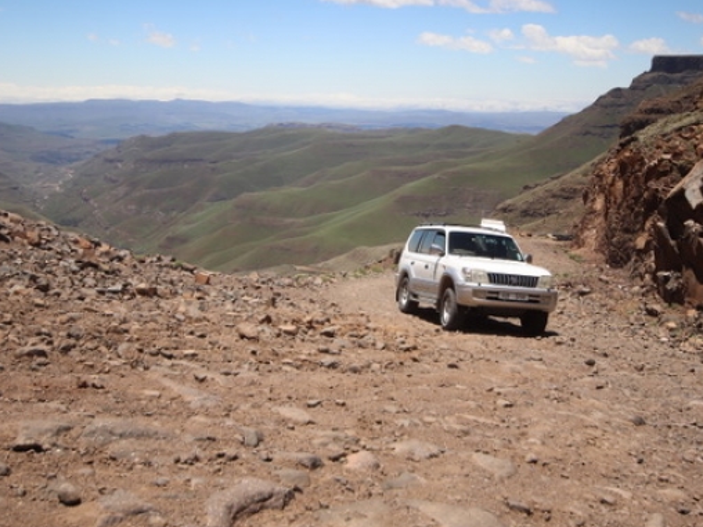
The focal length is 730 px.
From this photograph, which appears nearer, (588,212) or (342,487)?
(342,487)

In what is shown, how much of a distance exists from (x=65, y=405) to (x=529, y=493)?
12.7 feet

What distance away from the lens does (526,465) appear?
243 inches

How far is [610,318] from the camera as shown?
53.8 ft

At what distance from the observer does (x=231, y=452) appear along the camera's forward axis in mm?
5679

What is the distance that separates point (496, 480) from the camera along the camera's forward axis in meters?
5.77

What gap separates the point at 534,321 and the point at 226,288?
6.75m

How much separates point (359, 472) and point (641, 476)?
2.41m

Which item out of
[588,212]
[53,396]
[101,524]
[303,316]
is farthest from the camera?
[588,212]

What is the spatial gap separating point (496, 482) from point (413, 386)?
9.85 ft

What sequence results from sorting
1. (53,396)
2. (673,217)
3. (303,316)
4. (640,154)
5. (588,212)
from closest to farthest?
(53,396) < (303,316) < (673,217) < (640,154) < (588,212)

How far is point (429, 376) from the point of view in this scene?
9355 mm

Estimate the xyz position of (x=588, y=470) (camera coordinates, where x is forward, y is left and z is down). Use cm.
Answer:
(616, -198, 173)

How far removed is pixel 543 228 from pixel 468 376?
59377 millimetres

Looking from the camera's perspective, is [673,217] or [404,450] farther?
[673,217]

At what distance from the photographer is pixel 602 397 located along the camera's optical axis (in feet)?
29.4

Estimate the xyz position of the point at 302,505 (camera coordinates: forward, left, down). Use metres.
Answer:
(5.03, 0.33, 1.64)

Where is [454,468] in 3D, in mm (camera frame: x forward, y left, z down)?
(5977, -833, 1653)

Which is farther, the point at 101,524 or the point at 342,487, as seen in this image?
the point at 342,487

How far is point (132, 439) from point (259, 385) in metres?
2.48

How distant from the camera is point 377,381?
8.85 m

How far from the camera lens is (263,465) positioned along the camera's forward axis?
18.4 ft

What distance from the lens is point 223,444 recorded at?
19.3ft
